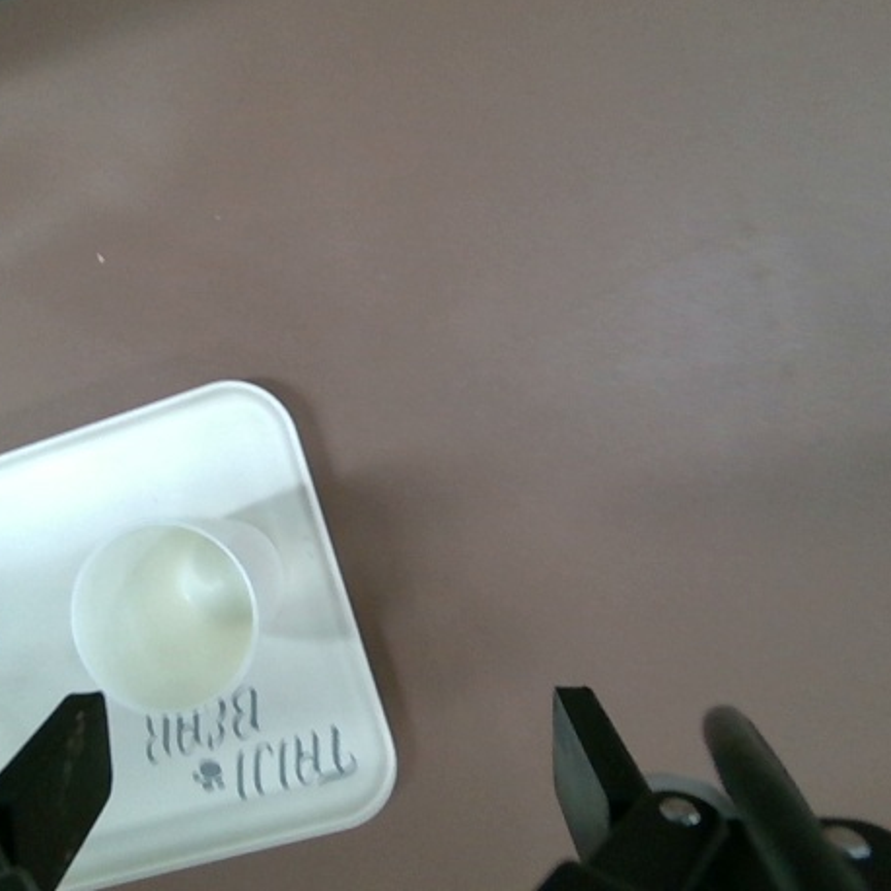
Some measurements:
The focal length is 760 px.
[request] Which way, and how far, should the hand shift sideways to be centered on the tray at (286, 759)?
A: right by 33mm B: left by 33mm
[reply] B: left by 33mm
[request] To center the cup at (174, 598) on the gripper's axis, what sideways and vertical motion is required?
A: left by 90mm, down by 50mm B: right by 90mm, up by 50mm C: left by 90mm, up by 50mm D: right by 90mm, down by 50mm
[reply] A: left by 90mm, down by 50mm
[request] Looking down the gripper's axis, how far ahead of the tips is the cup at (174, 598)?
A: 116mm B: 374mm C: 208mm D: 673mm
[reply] C: 208mm
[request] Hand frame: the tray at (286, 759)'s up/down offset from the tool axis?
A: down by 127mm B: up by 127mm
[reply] A: down by 127mm
